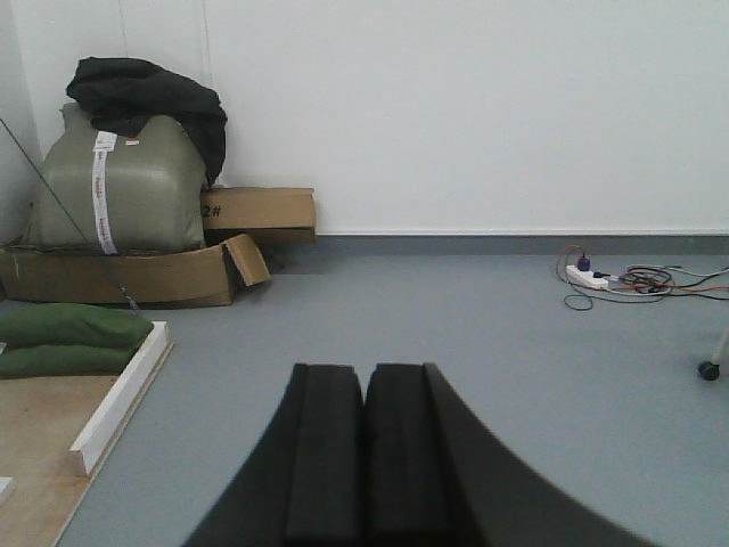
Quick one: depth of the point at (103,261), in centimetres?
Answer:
Roughly 210.0 centimetres.
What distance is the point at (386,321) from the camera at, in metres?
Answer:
Roughly 2.106 metres.
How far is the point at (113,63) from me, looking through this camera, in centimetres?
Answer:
Roughly 222.4 centimetres.
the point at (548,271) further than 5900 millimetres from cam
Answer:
No.
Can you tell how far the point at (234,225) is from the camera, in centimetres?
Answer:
Roughly 234.1 centimetres.
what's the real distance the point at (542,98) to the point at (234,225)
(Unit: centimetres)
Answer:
Roughly 143.4 centimetres.
